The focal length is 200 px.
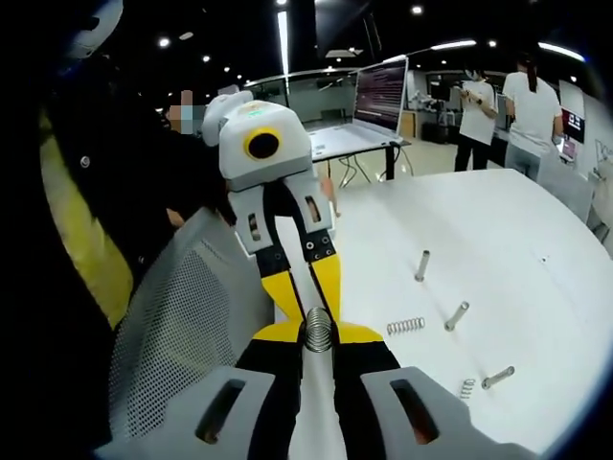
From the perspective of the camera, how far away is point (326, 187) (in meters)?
0.18

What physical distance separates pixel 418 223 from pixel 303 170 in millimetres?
348

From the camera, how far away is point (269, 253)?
14.6cm

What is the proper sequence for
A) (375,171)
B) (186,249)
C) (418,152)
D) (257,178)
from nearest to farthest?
(257,178) → (186,249) → (375,171) → (418,152)

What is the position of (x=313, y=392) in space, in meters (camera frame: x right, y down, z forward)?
(0.000, 0.189, 0.189)

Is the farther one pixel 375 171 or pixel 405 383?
pixel 375 171

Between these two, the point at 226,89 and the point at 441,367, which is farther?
the point at 226,89

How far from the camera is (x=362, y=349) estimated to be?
0.08 m

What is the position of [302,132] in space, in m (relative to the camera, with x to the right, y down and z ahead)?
(-0.008, -0.075, 0.137)

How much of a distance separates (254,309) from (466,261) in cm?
38.8

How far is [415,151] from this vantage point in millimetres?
3120

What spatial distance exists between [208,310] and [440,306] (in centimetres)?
32.4

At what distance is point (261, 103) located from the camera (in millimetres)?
133

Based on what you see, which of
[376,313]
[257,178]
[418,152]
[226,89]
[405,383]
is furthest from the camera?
[226,89]

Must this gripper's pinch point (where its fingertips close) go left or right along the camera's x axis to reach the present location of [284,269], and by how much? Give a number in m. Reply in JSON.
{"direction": "left", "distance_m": 0.024}

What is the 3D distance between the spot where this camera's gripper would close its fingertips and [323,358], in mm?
140

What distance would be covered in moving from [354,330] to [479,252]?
1.247 ft

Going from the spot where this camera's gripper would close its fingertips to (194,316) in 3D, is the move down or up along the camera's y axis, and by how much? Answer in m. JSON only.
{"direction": "down", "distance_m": 0.036}

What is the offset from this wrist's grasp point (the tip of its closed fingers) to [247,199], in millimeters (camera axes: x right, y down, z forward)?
(-60, -91, 39)

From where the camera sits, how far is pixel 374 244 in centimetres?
38.5

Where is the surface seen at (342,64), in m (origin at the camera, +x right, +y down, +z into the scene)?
(0.773, -4.506, 3.958)

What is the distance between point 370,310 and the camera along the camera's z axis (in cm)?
27.2

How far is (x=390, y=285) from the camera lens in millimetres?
302

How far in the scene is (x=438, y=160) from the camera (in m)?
2.69

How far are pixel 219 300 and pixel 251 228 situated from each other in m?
0.15

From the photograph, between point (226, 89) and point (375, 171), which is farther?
point (226, 89)

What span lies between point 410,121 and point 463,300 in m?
4.76
